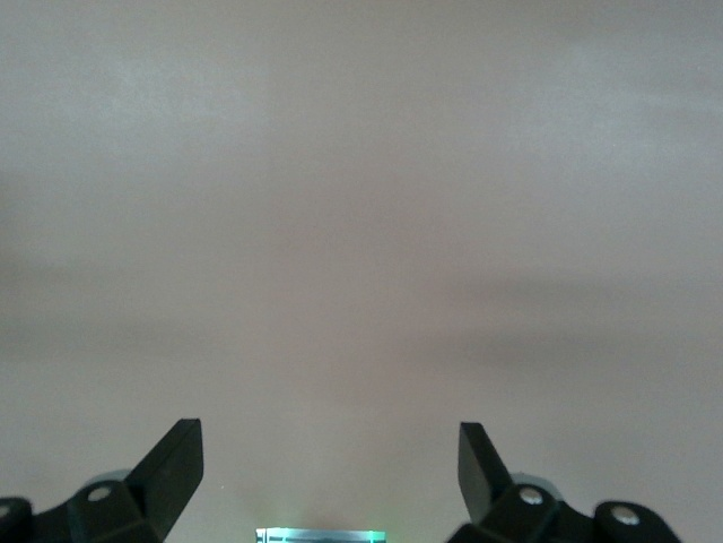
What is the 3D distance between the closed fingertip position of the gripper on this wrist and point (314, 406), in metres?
0.463

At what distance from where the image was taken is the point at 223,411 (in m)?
0.606

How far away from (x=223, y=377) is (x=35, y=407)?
10.49 inches

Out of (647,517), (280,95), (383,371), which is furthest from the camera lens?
(383,371)

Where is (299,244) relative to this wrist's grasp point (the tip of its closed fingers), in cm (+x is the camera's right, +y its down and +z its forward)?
(-7.1, -9.6, 39.3)

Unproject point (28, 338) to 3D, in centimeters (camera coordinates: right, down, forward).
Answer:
(-44.8, 8.7, 57.8)

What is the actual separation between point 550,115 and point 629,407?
0.420 meters

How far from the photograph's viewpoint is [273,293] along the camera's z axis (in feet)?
1.871

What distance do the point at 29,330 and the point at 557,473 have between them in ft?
2.499

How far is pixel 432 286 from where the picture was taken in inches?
22.54

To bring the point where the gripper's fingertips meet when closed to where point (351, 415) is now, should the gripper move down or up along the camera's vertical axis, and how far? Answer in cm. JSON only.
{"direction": "down", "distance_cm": 13.9}

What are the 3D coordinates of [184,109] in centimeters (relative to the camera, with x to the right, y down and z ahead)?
(-21.5, -19.6, 52.0)

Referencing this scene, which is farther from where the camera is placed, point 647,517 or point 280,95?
point 280,95

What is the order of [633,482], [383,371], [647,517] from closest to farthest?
[647,517], [383,371], [633,482]

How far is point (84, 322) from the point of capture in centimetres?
57.5

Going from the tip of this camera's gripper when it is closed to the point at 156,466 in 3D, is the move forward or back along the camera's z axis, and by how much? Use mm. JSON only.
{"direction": "back", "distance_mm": 45}

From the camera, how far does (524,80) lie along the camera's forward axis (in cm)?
52.0

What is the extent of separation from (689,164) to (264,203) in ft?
1.757

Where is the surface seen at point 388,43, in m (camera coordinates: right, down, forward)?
(0.028, -0.268, 0.509)

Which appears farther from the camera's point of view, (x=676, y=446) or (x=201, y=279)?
(x=676, y=446)

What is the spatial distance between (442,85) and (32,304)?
23.37 inches

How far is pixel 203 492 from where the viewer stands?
0.634 meters

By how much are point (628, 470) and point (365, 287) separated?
0.477 m

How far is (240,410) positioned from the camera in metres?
0.606

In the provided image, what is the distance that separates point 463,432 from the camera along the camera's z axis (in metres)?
0.139

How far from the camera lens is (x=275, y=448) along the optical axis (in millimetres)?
619
